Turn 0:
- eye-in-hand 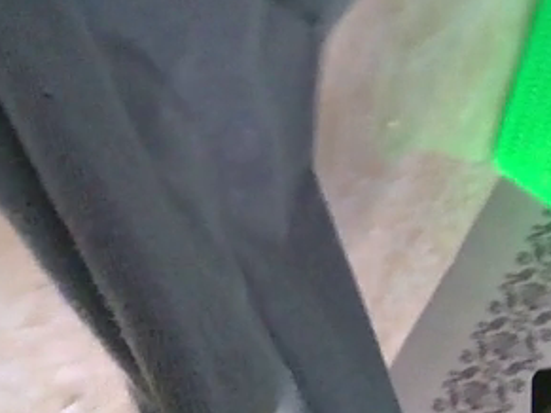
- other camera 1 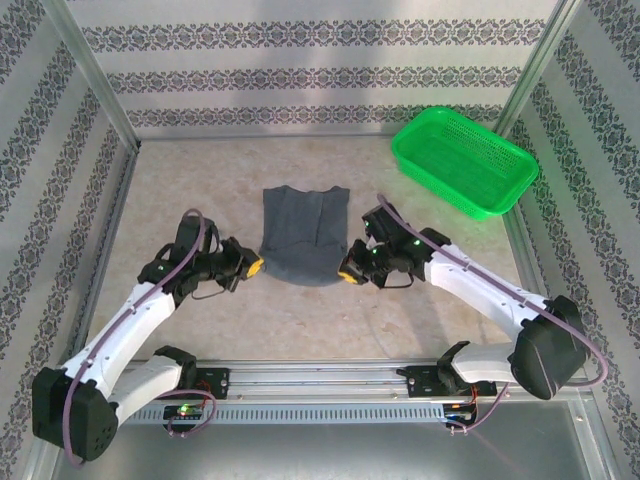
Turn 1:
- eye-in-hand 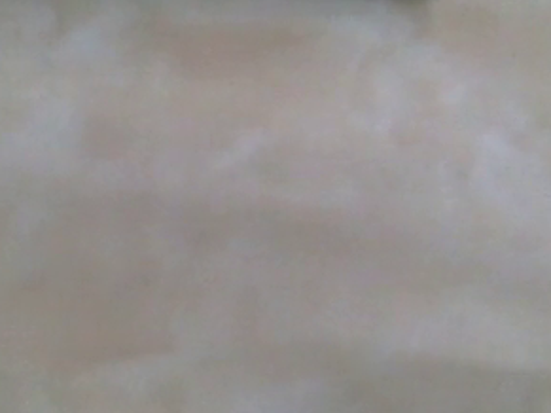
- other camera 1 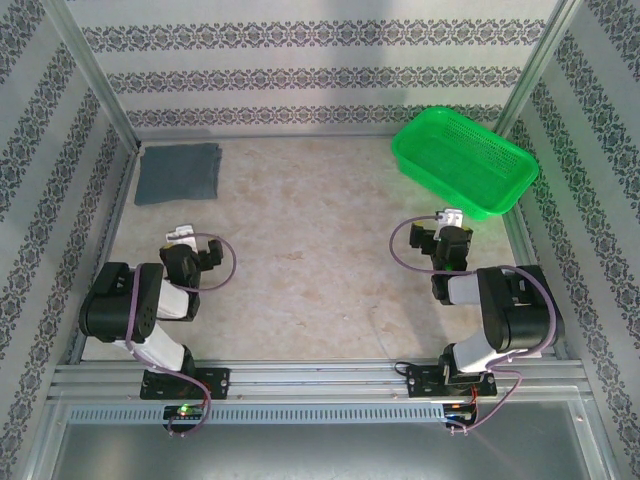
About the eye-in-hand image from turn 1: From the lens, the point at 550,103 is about 0.204 m away.
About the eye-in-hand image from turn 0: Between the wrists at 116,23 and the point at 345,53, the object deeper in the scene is the point at 345,53.
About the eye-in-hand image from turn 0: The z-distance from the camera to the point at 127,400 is 0.367 m.
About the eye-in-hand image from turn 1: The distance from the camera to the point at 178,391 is 0.142 m.
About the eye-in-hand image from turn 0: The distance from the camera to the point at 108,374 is 0.342 m.
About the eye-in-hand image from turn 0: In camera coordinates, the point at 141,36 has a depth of 0.247 m.
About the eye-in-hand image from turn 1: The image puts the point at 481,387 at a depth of 0.148 m.
